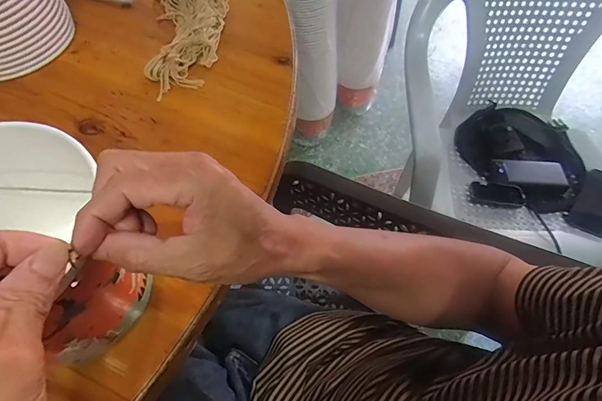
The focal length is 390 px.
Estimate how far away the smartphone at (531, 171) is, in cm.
85.1
